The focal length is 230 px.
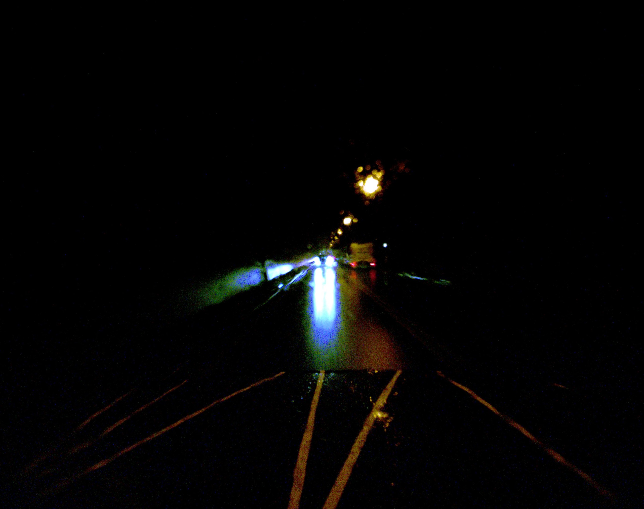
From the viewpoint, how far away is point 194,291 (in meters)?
5.74

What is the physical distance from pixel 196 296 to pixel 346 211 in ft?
45.5

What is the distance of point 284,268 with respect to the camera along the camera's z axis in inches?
727

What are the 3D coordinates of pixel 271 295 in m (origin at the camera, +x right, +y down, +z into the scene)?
(-2.08, 1.53, 9.10)

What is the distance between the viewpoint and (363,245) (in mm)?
19265

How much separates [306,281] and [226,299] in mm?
7543

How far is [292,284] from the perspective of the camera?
13.5 metres

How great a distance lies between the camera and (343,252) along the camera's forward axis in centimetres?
1934

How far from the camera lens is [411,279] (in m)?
14.2

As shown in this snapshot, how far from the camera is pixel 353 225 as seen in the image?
26.2 meters

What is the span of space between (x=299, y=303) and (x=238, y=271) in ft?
9.21

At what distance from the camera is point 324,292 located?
10.2 meters

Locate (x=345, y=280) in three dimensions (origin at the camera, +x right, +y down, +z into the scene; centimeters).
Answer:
(142, 151, 1460)

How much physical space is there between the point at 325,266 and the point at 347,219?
8156 mm

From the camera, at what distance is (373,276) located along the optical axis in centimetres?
1934

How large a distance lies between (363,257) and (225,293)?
1362cm

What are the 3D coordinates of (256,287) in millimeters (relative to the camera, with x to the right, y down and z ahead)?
(-3124, 1436, 10531)
